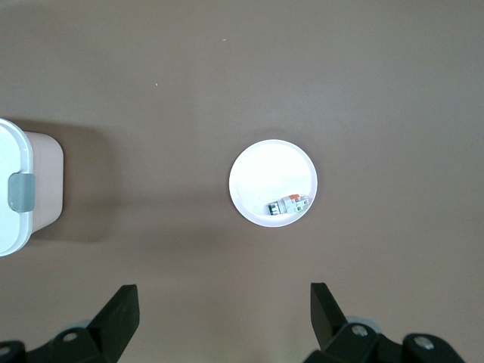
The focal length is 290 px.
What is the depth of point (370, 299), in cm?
66.1
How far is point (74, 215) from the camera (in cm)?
64.4
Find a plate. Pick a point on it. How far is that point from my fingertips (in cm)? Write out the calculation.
Where the fingertips would meet: at (224, 289), depth ≈ 16.4 cm
Plate: at (273, 170), depth ≈ 62.1 cm
Ahead = object depth − fingertip depth = 62.1 − 16.4 = 45.7 cm
Right of the fingertips ≈ 7.3 cm
Down from the fingertips ≈ -8.6 cm
Distance = √(ahead² + right² + down²) = √(45.7² + 7.3² + (-8.6)²) = 47.1 cm
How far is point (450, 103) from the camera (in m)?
0.610
